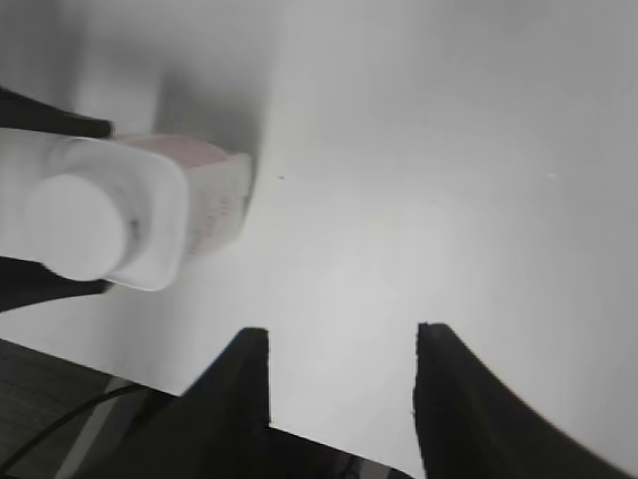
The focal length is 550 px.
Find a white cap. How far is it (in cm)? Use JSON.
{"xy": [76, 215], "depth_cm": 19.4}
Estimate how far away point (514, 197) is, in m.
0.290
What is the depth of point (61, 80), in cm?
31.4
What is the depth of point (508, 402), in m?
0.087
